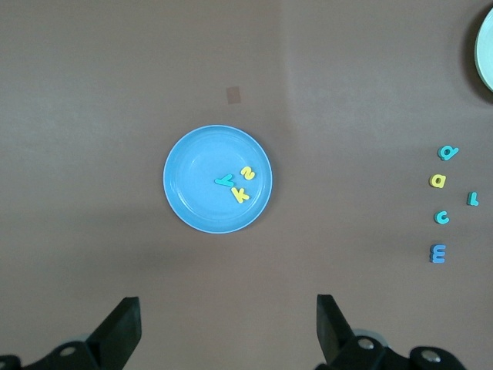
fingertips to the blue plate near (214,152) along approach axis - 40 cm
side shift to align with the blue plate near (214,152) - 5 cm to the left
